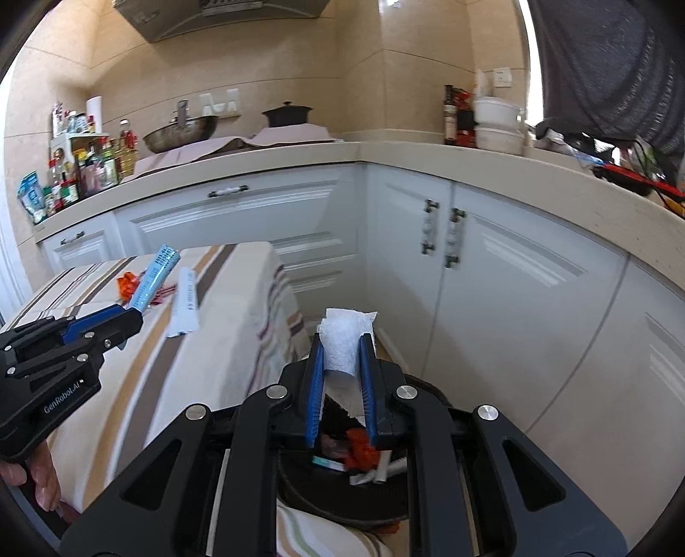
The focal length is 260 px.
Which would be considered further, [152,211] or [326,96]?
[326,96]

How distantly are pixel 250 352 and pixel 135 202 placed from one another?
2.149ft

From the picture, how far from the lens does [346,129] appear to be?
1115 millimetres

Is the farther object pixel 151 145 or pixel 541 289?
pixel 151 145

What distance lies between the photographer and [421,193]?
0.543 meters

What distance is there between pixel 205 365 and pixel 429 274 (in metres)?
0.499

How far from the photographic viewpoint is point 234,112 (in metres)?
0.970

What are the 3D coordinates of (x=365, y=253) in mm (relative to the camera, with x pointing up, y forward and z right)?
(84, 930, 78)

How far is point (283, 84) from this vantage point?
1002mm

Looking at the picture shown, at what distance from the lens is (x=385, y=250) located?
78.3cm

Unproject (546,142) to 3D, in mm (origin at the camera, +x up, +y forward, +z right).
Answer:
(440, 588, 666)

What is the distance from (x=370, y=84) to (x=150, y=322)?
1.010 meters

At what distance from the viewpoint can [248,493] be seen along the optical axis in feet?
0.127

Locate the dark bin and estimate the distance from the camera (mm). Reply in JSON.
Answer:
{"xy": [343, 489], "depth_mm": 324}

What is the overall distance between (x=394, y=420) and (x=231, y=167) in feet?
2.416

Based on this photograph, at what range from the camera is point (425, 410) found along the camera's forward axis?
6.7 cm

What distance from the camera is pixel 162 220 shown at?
25.09 inches

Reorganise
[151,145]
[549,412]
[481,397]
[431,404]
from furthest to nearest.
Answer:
[151,145] → [481,397] → [549,412] → [431,404]

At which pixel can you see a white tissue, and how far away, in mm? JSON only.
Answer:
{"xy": [345, 339], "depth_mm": 121}
